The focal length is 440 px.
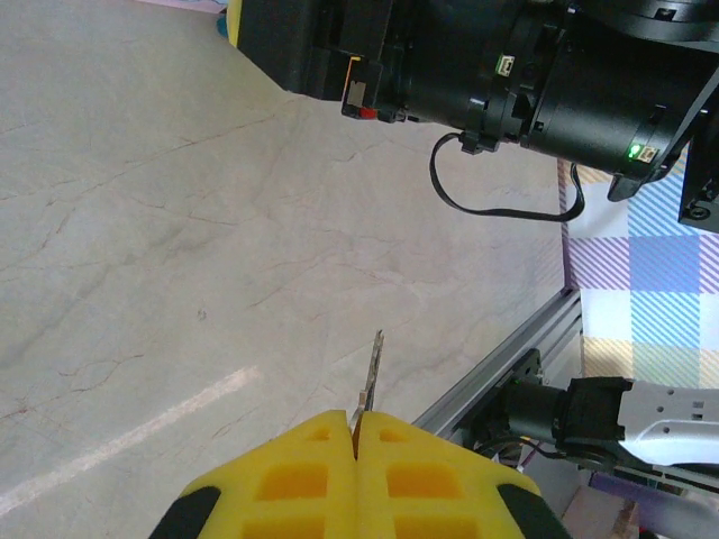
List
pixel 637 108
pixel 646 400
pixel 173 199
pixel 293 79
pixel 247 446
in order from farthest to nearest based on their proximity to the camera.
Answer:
pixel 646 400 → pixel 247 446 → pixel 173 199 → pixel 293 79 → pixel 637 108

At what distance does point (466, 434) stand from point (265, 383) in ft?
0.916

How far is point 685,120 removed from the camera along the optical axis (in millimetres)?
144

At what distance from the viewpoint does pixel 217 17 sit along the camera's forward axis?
244 millimetres

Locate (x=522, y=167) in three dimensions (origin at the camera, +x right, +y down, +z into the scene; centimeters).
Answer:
(21.5, -13.1, 55.6)

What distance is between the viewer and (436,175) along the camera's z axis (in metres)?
0.410

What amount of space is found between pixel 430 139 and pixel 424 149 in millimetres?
15

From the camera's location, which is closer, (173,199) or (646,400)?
(173,199)

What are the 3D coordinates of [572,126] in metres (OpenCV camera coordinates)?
(0.080, -0.053, 0.159)

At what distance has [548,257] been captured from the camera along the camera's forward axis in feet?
2.069

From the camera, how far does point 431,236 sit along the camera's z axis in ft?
1.338

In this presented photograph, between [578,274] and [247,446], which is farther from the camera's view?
[578,274]

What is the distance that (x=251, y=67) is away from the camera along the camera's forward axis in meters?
0.262

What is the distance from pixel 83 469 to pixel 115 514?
0.098 ft

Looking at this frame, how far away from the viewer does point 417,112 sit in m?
0.189

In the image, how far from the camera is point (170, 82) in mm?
227

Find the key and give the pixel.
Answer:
[372,371]

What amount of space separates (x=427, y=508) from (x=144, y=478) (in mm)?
214
